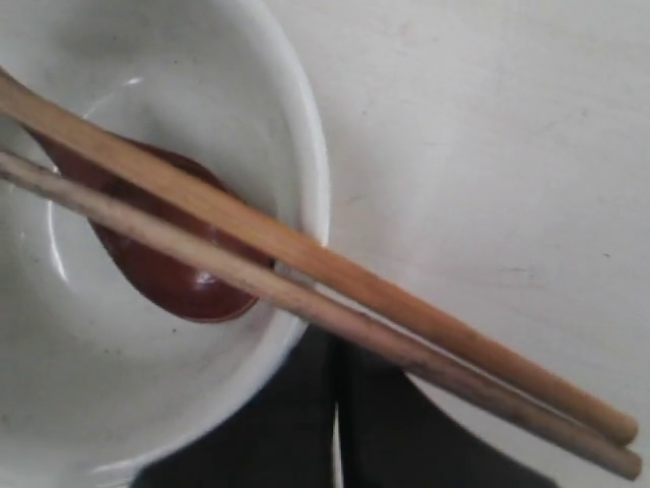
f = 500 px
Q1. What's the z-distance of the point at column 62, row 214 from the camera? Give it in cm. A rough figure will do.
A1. About 16 centimetres from the camera.

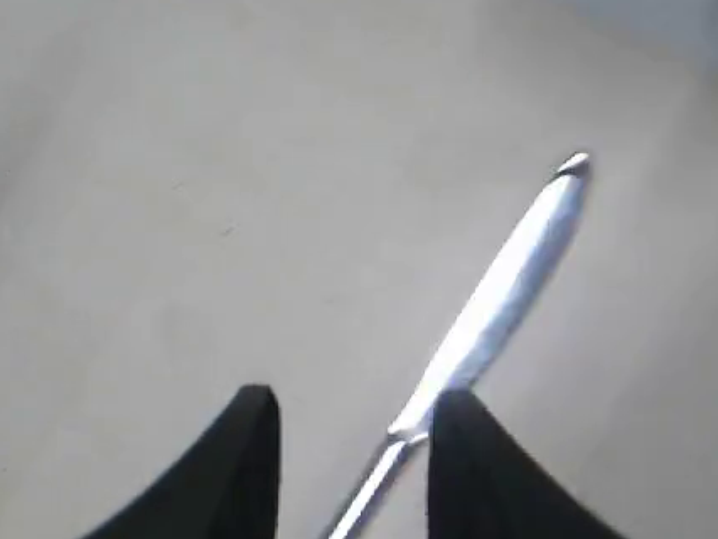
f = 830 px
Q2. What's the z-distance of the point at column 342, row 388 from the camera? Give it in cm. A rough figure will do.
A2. About 28 centimetres from the camera.

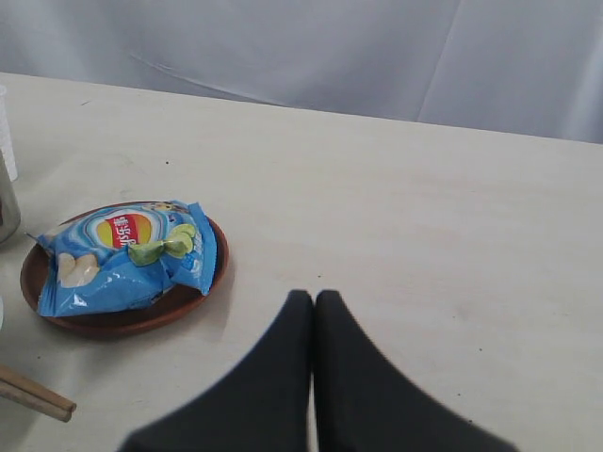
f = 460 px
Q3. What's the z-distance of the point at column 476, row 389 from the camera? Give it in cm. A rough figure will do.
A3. About 31 centimetres from the camera.

